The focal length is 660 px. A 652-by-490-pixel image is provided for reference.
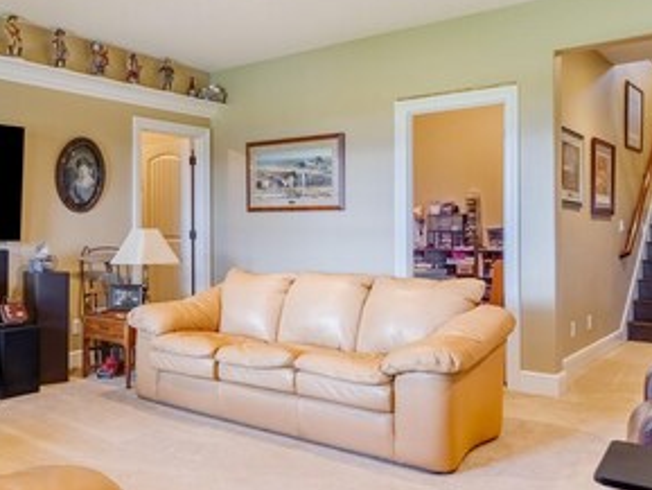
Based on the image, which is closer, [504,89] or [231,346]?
[231,346]

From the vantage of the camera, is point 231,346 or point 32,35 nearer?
point 231,346

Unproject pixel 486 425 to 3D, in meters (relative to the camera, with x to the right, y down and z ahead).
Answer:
(0.83, 0.96, 3.67)

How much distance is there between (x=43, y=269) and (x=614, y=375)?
14.8 feet

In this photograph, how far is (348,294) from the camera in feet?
13.7

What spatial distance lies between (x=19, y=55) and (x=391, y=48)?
2946 millimetres

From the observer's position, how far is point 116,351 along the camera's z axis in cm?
523

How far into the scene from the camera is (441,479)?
3.19m

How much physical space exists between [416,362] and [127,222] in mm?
3375

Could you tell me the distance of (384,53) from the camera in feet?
18.1

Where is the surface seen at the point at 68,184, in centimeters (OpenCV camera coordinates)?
(-212, -50, 519)

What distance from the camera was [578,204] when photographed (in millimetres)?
5531

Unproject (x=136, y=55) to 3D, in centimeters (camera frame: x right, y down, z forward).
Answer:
(-173, -172, 577)

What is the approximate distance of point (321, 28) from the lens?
5300mm

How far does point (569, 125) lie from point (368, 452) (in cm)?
316

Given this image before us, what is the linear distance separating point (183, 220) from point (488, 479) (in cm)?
421

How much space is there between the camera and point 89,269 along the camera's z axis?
5.37 meters

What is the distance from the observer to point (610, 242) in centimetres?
657

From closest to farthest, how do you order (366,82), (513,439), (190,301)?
(513,439) < (190,301) < (366,82)

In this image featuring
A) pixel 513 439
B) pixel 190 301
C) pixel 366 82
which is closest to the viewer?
pixel 513 439

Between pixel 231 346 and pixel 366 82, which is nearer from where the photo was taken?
pixel 231 346

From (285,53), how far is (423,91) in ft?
4.71

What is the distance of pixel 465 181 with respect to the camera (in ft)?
29.5
